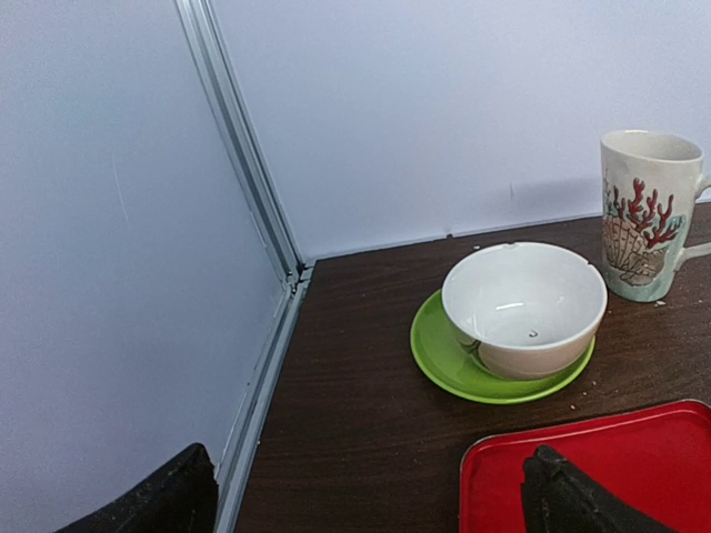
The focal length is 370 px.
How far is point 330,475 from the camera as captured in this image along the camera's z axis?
0.233 metres

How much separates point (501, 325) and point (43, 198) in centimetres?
34.0

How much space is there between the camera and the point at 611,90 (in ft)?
1.155

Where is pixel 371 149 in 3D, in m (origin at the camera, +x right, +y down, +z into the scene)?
(0.008, -0.156, 0.436)

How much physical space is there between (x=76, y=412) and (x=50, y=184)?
0.459 feet

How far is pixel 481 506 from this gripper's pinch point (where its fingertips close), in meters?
0.146

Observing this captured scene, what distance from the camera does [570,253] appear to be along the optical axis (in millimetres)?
256

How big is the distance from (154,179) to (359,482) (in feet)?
0.940

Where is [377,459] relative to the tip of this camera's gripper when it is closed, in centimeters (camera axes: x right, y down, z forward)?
(0.8, 7.2, 14.4)

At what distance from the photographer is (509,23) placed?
1.094 ft

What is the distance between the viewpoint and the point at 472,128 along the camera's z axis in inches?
16.05

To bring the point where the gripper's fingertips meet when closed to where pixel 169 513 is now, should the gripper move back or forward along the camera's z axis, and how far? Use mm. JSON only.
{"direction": "back", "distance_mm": 26}

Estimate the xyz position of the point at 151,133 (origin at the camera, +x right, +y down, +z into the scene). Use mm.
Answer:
(-187, -126, 275)

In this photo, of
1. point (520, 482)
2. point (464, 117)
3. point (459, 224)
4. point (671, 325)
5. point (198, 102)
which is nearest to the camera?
point (520, 482)

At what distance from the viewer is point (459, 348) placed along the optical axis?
0.955 feet

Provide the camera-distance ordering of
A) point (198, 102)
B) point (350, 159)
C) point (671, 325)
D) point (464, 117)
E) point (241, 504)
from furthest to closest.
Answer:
point (350, 159) > point (464, 117) > point (198, 102) > point (671, 325) > point (241, 504)

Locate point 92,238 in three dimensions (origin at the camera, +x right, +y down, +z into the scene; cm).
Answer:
(-18.3, -2.7, 20.6)

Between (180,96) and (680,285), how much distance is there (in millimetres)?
537

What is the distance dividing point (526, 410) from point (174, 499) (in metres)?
0.234

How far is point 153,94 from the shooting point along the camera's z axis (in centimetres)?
27.8

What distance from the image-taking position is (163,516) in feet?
0.212

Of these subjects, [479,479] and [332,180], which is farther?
[332,180]

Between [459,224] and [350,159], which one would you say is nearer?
[350,159]

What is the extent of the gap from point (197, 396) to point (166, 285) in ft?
0.317

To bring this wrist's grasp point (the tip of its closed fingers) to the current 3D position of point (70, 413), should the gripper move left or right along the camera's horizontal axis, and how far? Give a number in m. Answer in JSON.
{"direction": "left", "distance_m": 0.173}

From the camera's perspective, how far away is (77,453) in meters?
0.157

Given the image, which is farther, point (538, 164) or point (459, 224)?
point (459, 224)
